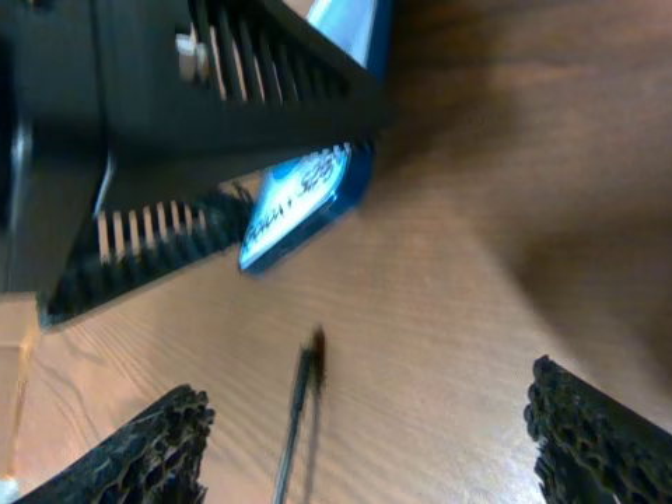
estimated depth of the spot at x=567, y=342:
12.5 centimeters.
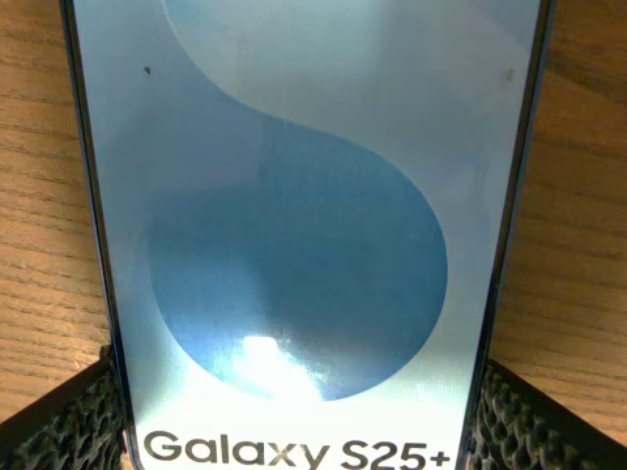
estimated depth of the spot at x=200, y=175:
7.1 centimeters.
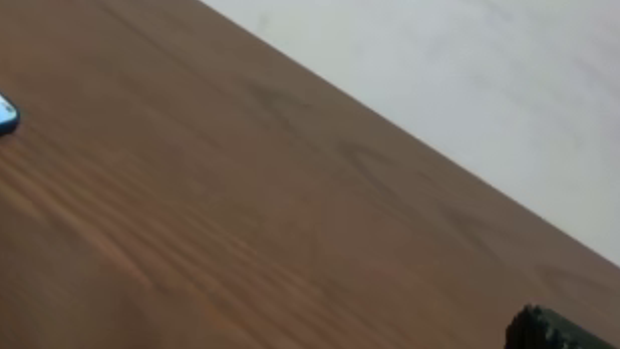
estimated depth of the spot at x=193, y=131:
44.0 centimeters.
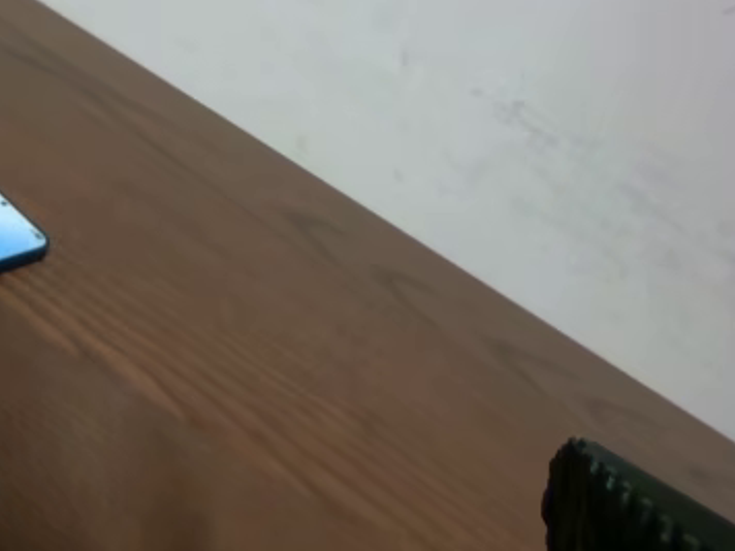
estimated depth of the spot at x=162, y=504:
27.6 centimeters.
